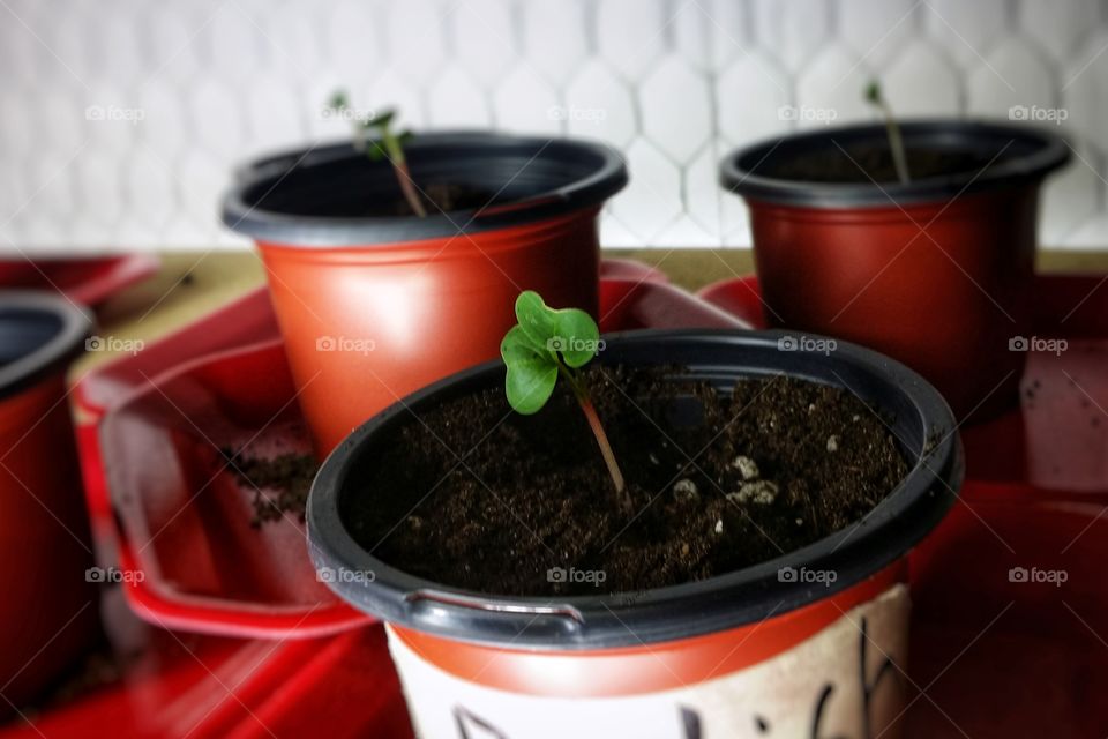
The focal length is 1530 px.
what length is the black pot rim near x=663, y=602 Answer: close to 9.0 cm
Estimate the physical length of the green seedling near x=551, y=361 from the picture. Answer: Somewhere around 4.0 cm.
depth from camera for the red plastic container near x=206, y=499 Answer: 35.9 cm, roughly.
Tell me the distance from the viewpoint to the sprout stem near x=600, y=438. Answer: Looks like 25.9 cm.
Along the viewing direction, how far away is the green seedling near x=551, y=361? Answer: About 25.0 cm.
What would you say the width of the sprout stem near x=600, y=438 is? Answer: Probably around 0.2 cm.
